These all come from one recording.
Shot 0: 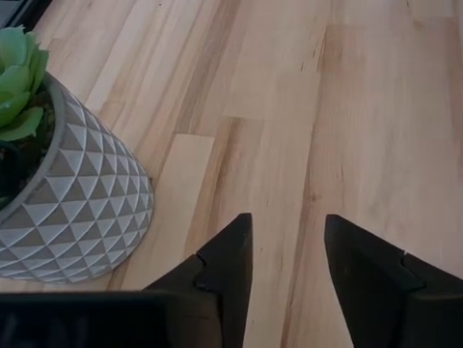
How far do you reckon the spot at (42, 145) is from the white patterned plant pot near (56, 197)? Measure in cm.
3.0

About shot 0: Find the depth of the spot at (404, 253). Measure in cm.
7.2

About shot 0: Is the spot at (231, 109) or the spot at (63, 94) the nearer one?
spot at (63, 94)

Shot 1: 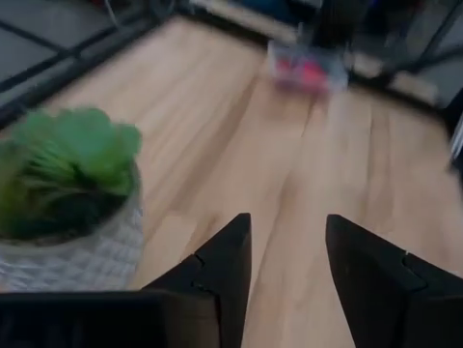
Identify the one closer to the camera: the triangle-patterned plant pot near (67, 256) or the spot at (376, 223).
triangle-patterned plant pot near (67, 256)

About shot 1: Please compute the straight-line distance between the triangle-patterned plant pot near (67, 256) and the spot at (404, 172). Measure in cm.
56.6

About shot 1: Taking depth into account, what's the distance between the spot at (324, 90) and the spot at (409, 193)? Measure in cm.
28.2

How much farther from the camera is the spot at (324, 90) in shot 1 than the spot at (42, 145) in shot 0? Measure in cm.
49.1

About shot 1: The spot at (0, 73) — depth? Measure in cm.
177.3

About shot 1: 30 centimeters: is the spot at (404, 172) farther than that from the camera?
yes

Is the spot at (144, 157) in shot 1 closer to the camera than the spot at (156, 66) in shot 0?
no

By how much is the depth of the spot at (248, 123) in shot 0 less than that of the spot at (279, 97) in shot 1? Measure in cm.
33.4

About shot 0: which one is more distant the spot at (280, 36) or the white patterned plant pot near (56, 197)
spot at (280, 36)

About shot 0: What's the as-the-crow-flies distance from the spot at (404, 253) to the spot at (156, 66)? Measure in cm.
35.7

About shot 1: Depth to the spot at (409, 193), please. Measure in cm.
53.3

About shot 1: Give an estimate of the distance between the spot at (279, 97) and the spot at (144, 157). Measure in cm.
31.7

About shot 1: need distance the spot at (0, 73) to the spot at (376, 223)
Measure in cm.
204.4

